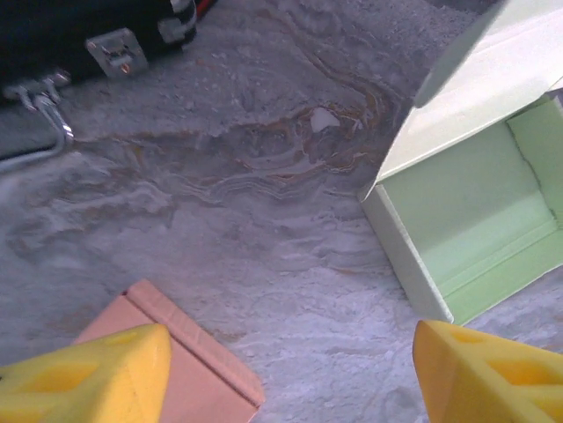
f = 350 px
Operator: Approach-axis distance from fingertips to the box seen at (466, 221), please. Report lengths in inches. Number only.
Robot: 7
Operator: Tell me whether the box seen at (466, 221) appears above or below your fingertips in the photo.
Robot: above
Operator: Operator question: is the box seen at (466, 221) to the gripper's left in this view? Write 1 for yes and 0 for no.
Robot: 0
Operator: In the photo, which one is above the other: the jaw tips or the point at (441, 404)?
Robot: the jaw tips
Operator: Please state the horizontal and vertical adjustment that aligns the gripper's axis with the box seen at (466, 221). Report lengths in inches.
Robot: right: 5, down: 2
